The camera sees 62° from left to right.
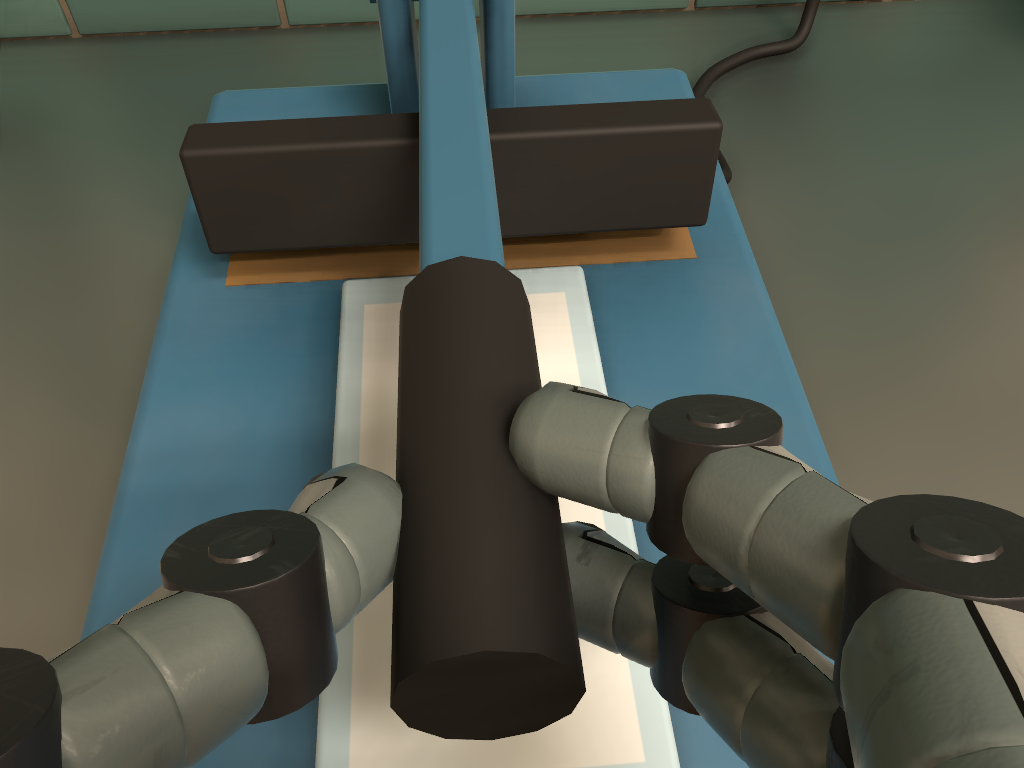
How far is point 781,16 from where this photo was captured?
425 millimetres

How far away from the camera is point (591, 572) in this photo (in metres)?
0.119

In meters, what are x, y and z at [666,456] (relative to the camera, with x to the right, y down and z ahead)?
(0.018, 0.009, 0.102)

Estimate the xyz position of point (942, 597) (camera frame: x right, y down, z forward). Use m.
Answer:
(0.034, 0.017, 0.068)

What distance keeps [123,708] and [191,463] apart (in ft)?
0.457

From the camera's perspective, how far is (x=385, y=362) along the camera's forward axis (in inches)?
8.95

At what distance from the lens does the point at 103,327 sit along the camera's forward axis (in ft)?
0.974

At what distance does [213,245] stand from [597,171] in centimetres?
10.6

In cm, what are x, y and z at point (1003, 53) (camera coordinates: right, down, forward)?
(23.0, -15.5, 40.3)

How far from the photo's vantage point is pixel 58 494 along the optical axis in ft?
0.836

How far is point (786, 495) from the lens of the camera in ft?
0.287

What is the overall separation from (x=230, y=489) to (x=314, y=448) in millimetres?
22

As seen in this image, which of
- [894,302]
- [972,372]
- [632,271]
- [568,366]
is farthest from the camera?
[894,302]

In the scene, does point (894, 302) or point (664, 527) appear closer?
point (664, 527)

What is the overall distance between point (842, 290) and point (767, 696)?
239 mm

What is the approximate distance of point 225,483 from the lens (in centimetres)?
21.0

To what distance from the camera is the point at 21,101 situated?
383 millimetres

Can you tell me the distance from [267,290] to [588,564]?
16.3cm

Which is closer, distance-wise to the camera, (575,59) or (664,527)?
(664,527)

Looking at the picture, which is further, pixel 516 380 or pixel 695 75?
pixel 695 75

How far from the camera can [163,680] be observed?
0.085 meters

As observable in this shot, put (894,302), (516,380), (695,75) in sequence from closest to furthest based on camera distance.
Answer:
(516,380) < (894,302) < (695,75)

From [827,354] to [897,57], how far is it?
0.197 m
